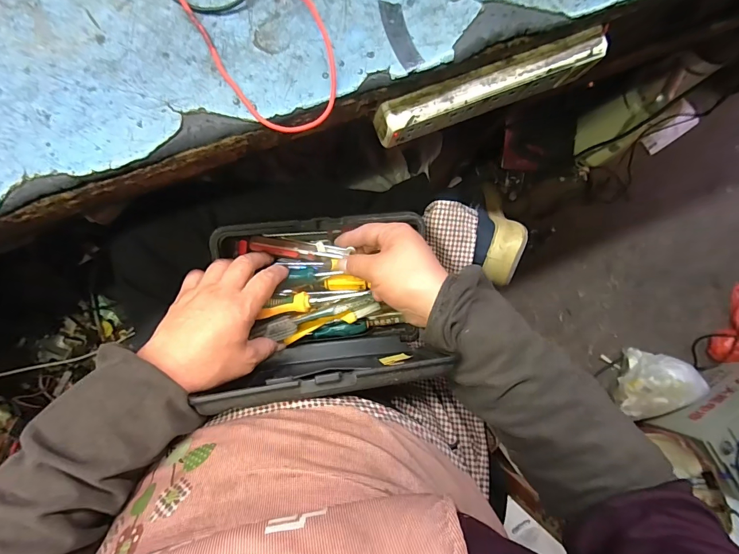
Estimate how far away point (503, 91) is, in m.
0.323
